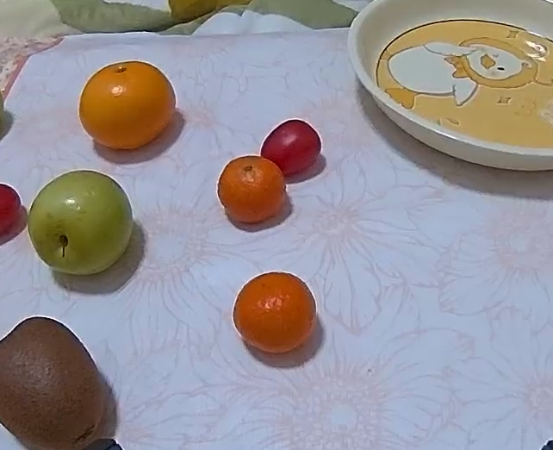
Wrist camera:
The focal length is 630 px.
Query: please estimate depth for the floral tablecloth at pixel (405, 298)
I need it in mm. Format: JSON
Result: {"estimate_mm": 309}
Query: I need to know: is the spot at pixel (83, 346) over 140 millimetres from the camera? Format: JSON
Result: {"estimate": true}
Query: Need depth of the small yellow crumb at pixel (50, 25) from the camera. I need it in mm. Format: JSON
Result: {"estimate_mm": null}
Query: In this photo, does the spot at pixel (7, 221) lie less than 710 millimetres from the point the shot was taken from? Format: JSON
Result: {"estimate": true}
